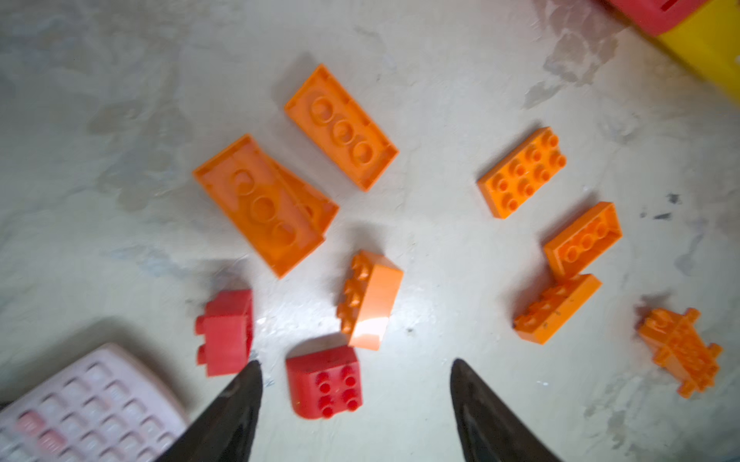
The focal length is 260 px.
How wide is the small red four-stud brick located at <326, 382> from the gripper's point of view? Just about 4.8 cm.
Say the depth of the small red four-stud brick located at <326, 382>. Estimated at 15.9 cm.
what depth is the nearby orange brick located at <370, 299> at It's 14.9 cm away.
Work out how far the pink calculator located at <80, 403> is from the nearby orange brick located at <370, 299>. Somewhere around 15.7 cm.
